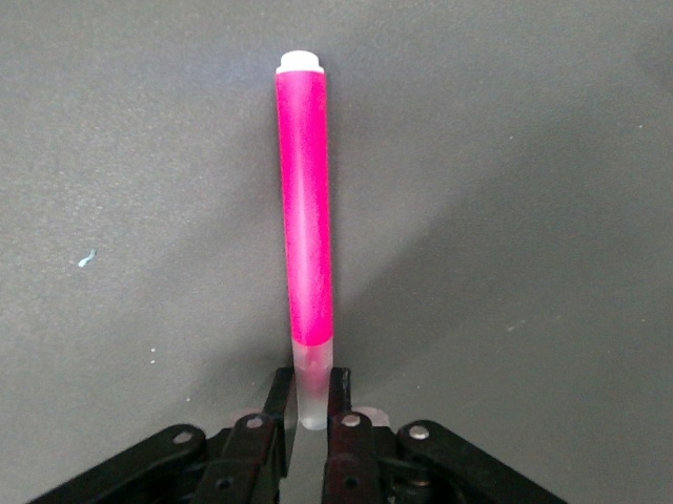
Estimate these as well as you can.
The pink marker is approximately 0.6 inches in width.
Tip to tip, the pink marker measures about 5.4 inches.
